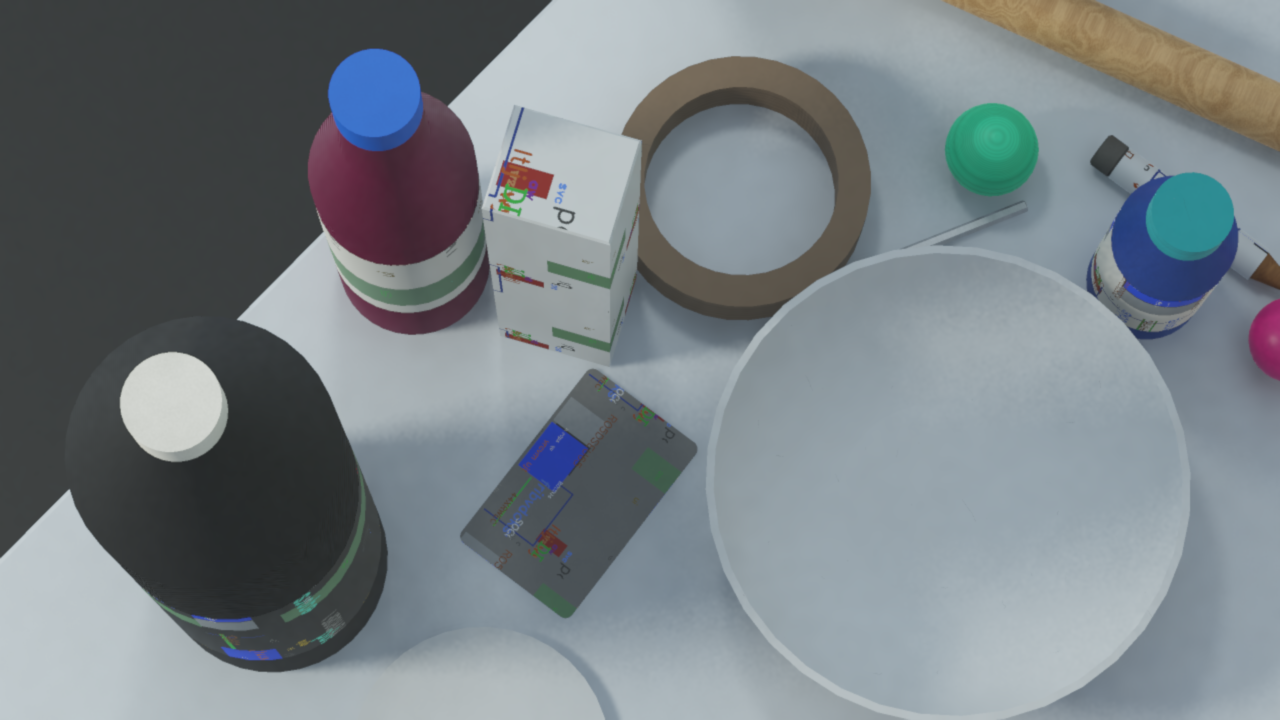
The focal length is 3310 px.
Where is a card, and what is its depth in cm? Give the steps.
Position in the image: (578, 493)
Endpoints: (512, 579), (645, 406)
Size in pixels = sqrt((645 - 512)**2 + (579 - 406)**2) = 218 px
Physical size ~ 8.5 cm
Depth = focal length * physical size / size in pixels = 3310 * 8.5 / 218 = 129.1 cm
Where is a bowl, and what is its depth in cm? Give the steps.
Position in the image: (948, 484)
Endpoints: (706, 482), (1189, 482)
Size in pixels = 1189 - 706 = 483 px
Physical size ~ 18.2 cm
Depth = focal length * physical size / size in pixels = 3310 * 18.2 / 483 = 124.7 cm
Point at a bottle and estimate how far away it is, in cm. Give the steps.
Position in the image: (399, 197)
Endpoints: (316, 207), (478, 175)
Size in pixels = sqrt((478 - 316)**2 + (207 - 175)**2) = 165 px
Physical size ~ 5.8 cm
Depth = focal length * physical size / size in pixels = 3310 * 5.8 / 165 = 116.4 cm
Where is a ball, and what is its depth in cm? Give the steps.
Position in the image: (991, 149)
Endpoints: (945, 149), (1038, 149)
Size in pixels = 1038 - 945 = 93 px
Physical size ~ 3.6 cm
Depth = focal length * physical size / size in pixels = 3310 * 3.6 / 93 = 128.1 cm
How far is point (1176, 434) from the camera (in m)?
1.246
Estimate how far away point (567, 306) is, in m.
1.214
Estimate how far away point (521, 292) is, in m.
1.214
